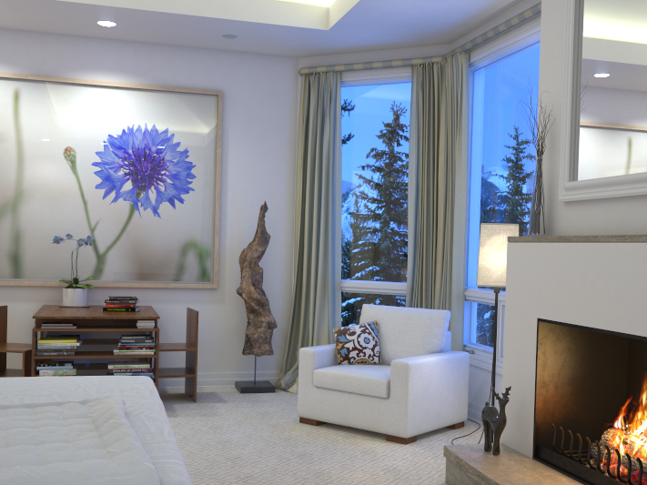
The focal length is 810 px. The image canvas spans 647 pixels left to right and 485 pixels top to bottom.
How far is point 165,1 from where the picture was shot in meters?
5.11

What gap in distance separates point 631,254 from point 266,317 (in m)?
3.40

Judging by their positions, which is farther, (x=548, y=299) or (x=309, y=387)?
(x=309, y=387)

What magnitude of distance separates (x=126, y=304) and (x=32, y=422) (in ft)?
10.2

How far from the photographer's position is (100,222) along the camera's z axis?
5800 mm

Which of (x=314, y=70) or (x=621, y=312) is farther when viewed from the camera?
(x=314, y=70)

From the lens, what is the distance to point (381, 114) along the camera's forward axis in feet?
19.5

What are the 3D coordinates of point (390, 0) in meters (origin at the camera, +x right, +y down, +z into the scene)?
(0.39, -1.40, 4.70)

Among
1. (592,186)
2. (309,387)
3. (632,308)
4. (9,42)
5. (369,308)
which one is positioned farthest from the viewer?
(9,42)

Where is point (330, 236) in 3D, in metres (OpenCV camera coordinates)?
(0.05, -0.05, 5.94)

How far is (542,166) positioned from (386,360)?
5.96 feet

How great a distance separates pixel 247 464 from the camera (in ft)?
12.7

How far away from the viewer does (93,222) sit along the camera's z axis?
5.79 metres

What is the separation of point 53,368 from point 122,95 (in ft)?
6.74

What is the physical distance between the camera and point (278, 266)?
615 cm

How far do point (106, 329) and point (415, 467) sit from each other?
7.01 ft

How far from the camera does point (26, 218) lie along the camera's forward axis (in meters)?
5.67

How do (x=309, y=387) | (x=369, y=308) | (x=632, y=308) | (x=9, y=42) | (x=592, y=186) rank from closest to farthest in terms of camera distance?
(x=632, y=308), (x=592, y=186), (x=309, y=387), (x=369, y=308), (x=9, y=42)

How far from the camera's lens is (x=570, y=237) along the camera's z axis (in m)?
3.21

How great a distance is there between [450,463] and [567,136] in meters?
1.52

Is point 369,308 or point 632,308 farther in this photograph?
point 369,308

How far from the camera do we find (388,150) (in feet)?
19.4

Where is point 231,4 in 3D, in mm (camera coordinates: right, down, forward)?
(-586, -1524, 5220)
